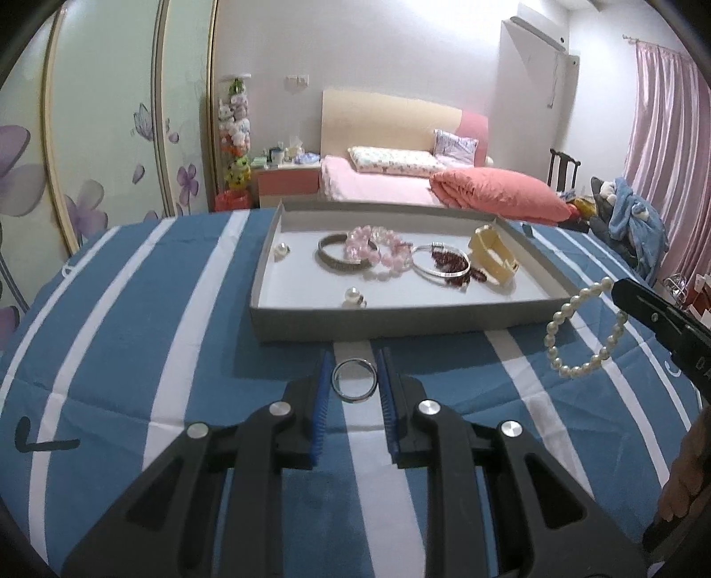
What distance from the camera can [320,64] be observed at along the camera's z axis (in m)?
1.535

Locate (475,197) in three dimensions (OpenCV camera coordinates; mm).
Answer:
(547, -420, 1099)

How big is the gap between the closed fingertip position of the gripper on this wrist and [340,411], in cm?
4.9

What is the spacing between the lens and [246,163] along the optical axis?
5.796 feet

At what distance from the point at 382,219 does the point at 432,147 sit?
2077 mm

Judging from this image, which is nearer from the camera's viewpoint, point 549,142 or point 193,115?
point 193,115

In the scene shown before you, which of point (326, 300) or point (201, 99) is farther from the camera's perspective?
point (201, 99)

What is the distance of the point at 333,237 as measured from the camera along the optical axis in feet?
1.027

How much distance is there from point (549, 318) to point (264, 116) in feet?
7.256

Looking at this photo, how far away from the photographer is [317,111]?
5.830 feet

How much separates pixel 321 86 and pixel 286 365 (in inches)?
86.26

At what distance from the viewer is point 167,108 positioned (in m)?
0.949

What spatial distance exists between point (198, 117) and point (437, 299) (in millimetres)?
2036

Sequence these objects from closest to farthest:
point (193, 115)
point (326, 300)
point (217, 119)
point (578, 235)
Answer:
point (326, 300) → point (578, 235) → point (193, 115) → point (217, 119)

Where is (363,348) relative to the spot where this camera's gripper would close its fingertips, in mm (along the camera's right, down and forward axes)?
(7, 8, 68)

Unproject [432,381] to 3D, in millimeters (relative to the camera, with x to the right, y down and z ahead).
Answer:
(54, 64, 179)

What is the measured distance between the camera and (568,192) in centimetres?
187.3

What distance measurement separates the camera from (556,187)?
2.028 meters

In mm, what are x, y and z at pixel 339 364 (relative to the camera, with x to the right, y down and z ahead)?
(-10, 52, 184)

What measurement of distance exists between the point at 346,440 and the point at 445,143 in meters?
2.313

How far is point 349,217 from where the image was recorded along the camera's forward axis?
350 mm

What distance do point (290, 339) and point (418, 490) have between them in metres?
0.134

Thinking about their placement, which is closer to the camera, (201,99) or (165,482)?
(165,482)

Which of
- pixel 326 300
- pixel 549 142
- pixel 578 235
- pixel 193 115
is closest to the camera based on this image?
pixel 326 300

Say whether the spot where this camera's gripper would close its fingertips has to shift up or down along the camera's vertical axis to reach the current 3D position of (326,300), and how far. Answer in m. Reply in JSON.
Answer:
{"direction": "up", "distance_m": 0.026}

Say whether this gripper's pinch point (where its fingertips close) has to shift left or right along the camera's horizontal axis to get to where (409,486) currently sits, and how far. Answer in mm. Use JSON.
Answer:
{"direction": "right", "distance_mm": 30}

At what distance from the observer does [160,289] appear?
0.229m
